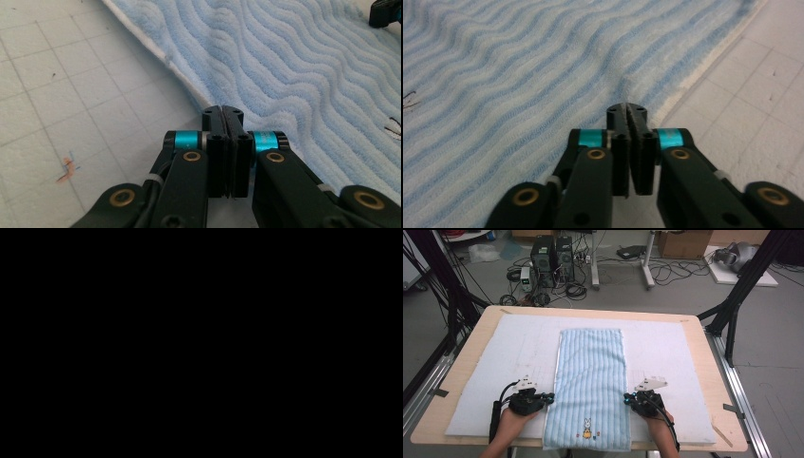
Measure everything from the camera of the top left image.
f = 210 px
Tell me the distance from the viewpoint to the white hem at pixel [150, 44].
13.4 cm
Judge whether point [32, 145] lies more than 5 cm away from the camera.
yes
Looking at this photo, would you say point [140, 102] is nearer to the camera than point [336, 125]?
yes
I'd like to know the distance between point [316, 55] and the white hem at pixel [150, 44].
13.9 cm
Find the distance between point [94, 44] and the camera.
12.8 cm
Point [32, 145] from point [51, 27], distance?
7.7 cm
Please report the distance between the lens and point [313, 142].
13.1 cm
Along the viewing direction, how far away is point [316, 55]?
17.6 cm
